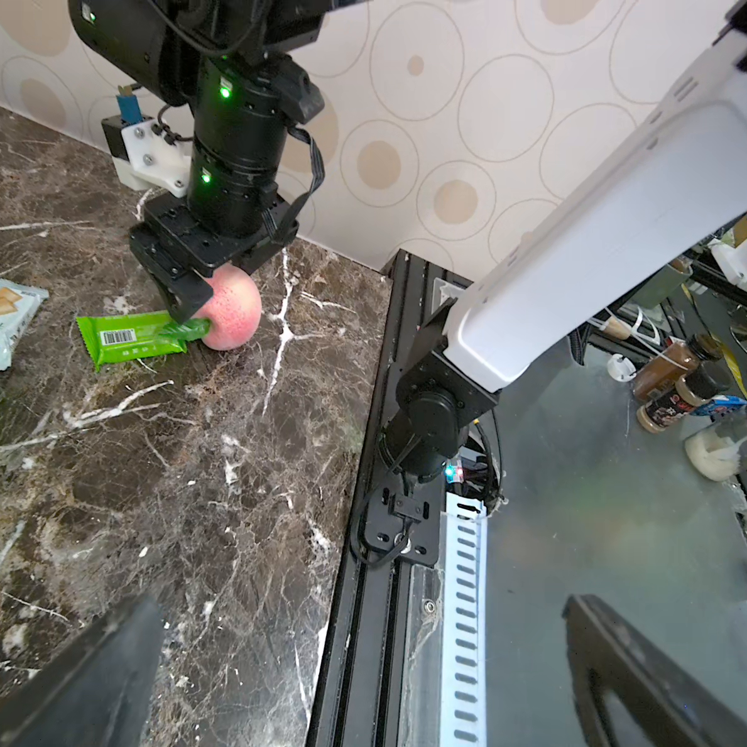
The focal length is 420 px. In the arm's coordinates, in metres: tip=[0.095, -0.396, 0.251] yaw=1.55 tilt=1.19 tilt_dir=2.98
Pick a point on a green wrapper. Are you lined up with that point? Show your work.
Green wrapper: pixel (131, 336)
Where the gripper would land, going straight down: (236, 702)
Error right in the picture ≈ -0.137 m
Error up in the picture ≈ 0.244 m
Picture right, in the arm's axes = (cos(yaw), sin(yaw)) = (cos(1.55), sin(1.55)) = (0.021, 1.000)
Picture up, in the arm's axes = (-sin(yaw), cos(yaw)) = (-1.000, 0.021)
Move = error right × picture right + error up × picture up = -0.137 × (0.021, 1.000) + 0.244 × (-1.000, 0.021) = (-0.247, -0.132) m
Goal = tip + move = (0.095, -0.396) + (-0.247, -0.132) = (-0.152, -0.528) m
Distance to move = √((-0.247)² + (-0.132)²) = 0.280 m
Lined up (within 0.02 m)? 0.280 ≥ 0.02, so no
